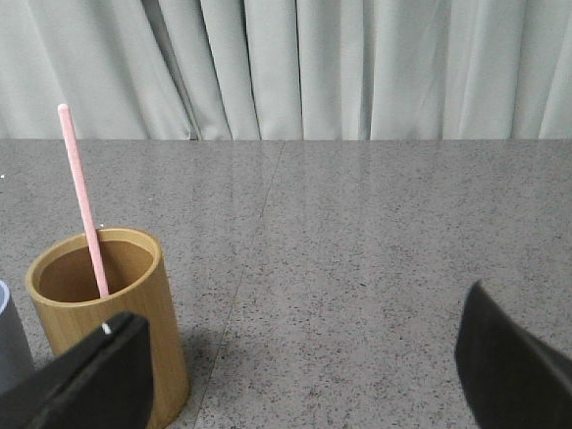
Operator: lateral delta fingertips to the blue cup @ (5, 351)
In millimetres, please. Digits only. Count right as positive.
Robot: -192
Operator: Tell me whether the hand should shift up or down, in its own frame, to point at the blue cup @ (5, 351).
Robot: down
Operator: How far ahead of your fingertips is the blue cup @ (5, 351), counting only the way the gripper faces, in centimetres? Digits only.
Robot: 17
